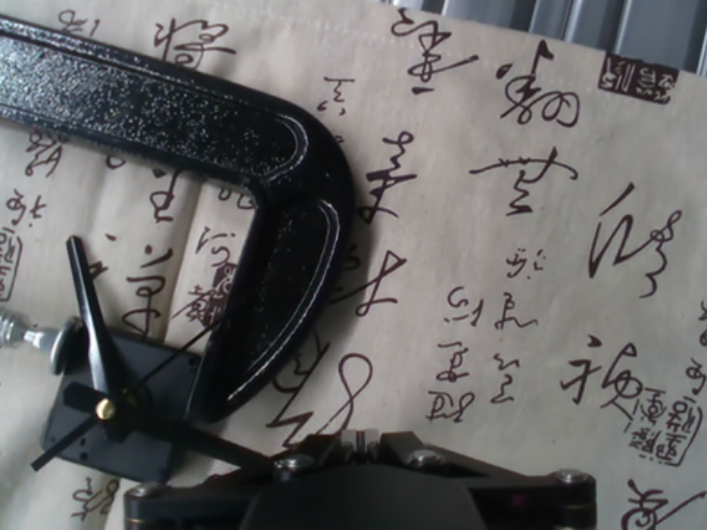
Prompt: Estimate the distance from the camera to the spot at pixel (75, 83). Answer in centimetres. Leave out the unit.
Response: 28.6

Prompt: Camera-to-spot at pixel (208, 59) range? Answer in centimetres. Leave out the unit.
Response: 29.5

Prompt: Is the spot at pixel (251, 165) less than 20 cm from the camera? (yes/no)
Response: no

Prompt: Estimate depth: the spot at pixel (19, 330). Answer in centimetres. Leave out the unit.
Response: 26.9

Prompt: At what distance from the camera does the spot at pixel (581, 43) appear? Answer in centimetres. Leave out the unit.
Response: 29.4

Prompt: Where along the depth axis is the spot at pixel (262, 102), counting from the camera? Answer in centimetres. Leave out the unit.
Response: 28.4

